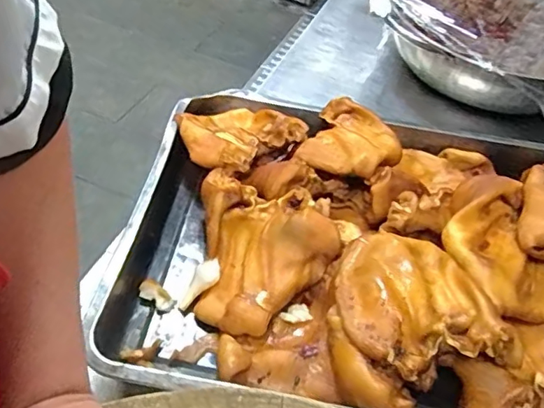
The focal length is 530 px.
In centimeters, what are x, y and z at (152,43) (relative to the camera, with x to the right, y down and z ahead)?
(-58.2, -77.5, 257.8)

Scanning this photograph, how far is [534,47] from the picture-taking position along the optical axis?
2.658ft

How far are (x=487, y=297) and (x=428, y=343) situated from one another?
0.060 metres

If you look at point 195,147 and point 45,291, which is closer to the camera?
point 45,291

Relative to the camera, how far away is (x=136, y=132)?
197.5 cm

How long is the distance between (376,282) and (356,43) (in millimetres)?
596

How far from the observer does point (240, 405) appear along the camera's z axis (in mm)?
364

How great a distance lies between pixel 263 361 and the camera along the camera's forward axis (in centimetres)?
46.1

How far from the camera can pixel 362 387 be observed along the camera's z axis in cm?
40.9

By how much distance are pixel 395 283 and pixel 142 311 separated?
236mm

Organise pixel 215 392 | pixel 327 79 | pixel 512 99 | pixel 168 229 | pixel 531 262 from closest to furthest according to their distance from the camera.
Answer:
pixel 215 392 → pixel 531 262 → pixel 168 229 → pixel 512 99 → pixel 327 79

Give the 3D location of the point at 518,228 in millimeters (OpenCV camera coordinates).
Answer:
(223, 23, 491)

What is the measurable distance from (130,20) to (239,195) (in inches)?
97.19

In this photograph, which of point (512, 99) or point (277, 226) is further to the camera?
point (512, 99)

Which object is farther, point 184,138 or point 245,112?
point 245,112

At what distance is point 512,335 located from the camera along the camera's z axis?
16.14 inches

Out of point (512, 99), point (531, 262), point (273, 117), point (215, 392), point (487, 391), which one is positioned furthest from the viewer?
point (512, 99)

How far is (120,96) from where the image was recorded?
220.2 centimetres

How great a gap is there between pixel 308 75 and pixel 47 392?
648mm

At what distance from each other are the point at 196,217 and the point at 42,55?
308 mm

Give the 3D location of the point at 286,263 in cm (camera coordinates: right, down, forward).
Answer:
(1.3, 5.6, 49.9)

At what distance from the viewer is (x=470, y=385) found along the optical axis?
435 mm

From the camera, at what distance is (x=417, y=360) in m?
0.408
